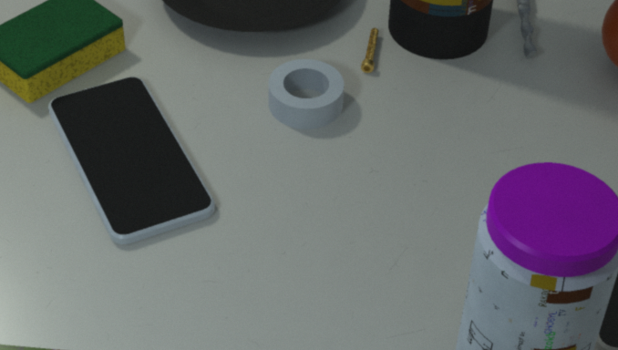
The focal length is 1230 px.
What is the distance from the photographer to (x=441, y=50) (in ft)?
2.94

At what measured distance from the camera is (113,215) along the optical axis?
0.77 metres

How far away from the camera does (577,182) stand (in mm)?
610

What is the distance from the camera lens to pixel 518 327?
61.2cm

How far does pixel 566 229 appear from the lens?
58.7 centimetres

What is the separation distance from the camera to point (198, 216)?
777 millimetres

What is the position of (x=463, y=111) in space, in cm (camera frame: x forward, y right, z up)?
(86.2, 10.9, 4.5)

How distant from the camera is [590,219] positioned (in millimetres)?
593

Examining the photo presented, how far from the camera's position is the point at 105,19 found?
87.8 cm

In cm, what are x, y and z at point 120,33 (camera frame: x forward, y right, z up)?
(88.4, -13.6, 10.2)

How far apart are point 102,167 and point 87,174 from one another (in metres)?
0.01

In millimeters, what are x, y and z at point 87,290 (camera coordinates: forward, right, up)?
(740, -133, -69)

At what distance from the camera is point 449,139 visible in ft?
2.76
